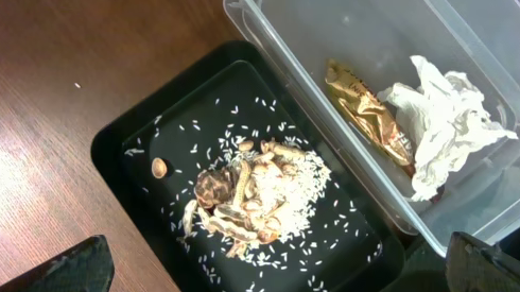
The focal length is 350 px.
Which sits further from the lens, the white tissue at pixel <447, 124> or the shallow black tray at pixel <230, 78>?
The shallow black tray is the farther one.
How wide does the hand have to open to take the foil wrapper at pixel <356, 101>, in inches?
About 1.3 inches across.
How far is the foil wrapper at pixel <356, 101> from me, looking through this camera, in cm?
Approximately 33.5 centimeters.
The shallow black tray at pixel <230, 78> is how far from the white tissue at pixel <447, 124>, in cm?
Close to 21.6 centimeters.
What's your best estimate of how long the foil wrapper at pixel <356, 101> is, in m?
Somewhere around 0.115 meters.
